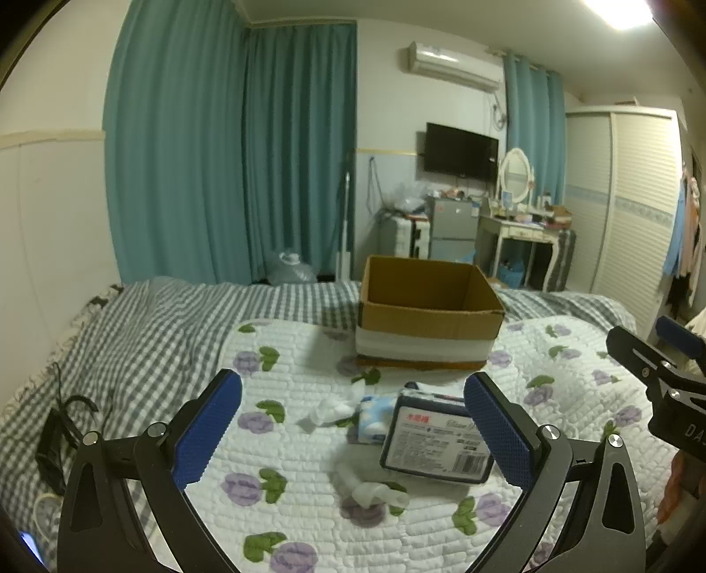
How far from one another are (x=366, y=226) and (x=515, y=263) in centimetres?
137.9

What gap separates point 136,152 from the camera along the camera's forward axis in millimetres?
668

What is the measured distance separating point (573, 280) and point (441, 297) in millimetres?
2490

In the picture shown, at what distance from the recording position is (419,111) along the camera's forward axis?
1.805m

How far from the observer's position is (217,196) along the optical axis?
1478 mm

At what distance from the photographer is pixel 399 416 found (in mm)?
242

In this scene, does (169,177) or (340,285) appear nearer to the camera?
(340,285)

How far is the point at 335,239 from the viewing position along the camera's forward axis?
225.8 centimetres

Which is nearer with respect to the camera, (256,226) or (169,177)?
(169,177)

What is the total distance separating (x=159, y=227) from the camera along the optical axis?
3.014ft

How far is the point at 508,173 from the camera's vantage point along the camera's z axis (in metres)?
1.961

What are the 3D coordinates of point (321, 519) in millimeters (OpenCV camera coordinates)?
(-30, 229, 207)

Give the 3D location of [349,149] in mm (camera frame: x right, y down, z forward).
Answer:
(-9, -1173, 1986)

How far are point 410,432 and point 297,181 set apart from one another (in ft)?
7.075

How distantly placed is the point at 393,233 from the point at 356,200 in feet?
1.597

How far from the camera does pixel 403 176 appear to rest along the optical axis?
203.2 cm

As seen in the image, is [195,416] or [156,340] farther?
[156,340]

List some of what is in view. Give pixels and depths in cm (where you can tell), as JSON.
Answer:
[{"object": "small blue-and-white pack", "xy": [371, 419]}, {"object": "open cardboard box", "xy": [428, 324], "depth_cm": 35.9}, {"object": "dark tissue pack", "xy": [437, 437], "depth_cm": 22.8}, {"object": "grey checked blanket", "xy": [146, 326], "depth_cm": 40.5}]
